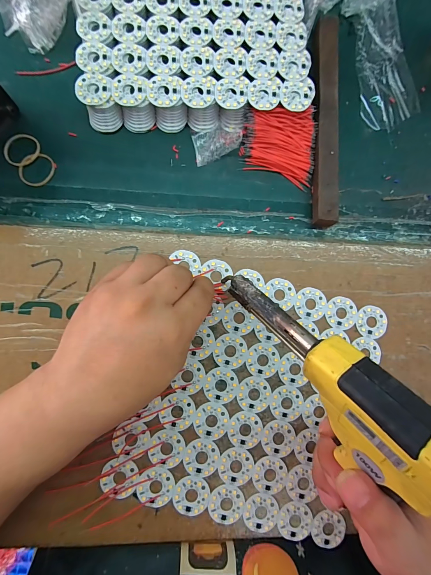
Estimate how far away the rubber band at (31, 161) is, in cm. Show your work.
Edge pixels: (17, 169), (56, 169)
Real size: about 3.5 cm
Apparent size = 56 - 17 = 39 px
Focal length: about 280 px
Depth = focal length * real size / apparent size = 280 * 3.5 / 39 = 25.1 cm
